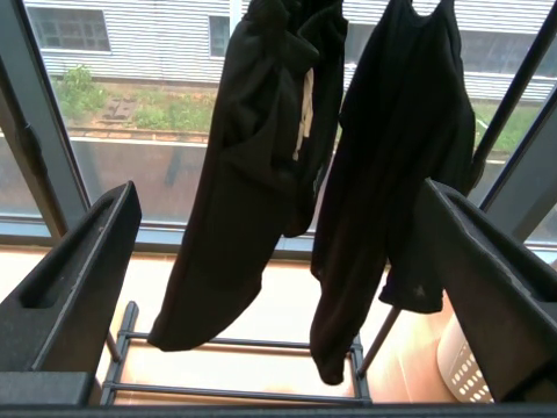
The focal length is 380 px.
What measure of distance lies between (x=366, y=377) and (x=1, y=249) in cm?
146.2

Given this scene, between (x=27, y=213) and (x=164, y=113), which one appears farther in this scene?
(x=27, y=213)

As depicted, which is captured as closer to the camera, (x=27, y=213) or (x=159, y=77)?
(x=159, y=77)

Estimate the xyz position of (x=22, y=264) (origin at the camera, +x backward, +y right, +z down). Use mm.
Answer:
(-1394, -999, 215)

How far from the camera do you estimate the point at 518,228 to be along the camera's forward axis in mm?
1054

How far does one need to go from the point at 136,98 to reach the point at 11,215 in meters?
0.90

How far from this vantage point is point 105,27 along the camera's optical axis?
0.88m

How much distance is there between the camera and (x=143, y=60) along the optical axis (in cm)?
93.4

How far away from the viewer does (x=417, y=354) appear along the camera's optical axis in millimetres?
1301

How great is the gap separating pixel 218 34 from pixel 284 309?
92.7cm

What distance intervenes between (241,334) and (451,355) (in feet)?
2.13

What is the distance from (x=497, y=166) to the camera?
1.13 metres

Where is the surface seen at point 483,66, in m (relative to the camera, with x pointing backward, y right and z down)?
(-0.920, 0.481, -0.336)

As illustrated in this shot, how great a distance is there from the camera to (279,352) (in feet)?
4.10

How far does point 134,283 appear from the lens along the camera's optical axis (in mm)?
1386

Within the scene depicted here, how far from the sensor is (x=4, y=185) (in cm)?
133.6

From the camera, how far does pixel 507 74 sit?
3.086 feet

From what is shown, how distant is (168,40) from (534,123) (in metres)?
0.95

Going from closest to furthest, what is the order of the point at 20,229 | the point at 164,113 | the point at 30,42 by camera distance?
the point at 30,42, the point at 164,113, the point at 20,229

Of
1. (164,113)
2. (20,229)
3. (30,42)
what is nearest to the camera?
(30,42)

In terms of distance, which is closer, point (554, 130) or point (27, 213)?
point (554, 130)

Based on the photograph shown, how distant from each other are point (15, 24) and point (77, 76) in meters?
0.28

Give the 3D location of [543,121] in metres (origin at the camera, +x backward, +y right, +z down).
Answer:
(-0.977, 0.655, -0.218)
